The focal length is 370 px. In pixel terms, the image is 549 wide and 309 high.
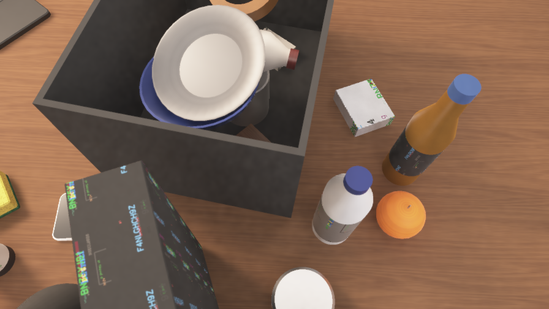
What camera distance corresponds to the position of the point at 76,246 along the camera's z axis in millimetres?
255

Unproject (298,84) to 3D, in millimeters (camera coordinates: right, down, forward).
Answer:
(45, -130, 689)

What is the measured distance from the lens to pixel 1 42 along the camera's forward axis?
70.5 centimetres

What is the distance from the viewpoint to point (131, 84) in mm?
595

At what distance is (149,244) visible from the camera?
0.257m

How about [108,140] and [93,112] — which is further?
[108,140]

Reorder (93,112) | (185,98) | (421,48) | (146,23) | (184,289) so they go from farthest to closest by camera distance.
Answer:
(421,48)
(146,23)
(185,98)
(93,112)
(184,289)

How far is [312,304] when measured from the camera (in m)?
0.491

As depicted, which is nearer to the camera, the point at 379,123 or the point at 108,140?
the point at 108,140

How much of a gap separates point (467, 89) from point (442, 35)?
0.404 meters

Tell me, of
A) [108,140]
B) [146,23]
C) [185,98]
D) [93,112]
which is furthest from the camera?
[146,23]

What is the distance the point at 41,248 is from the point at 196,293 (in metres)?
0.335

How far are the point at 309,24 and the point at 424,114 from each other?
0.357m

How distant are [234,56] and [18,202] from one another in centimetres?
41.0

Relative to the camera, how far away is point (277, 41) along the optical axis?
548 millimetres

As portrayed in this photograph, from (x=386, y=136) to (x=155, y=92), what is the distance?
38.8 cm

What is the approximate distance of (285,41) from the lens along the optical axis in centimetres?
70.4

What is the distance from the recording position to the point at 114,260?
0.826 feet

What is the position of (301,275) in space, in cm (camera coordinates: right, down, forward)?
(3.7, 16.6, 50.7)

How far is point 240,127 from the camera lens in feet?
2.116

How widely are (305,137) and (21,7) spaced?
0.706 m

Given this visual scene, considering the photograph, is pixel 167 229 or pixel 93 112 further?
pixel 93 112

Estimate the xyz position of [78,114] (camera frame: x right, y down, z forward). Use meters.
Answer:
(-0.214, -0.043, 0.404)
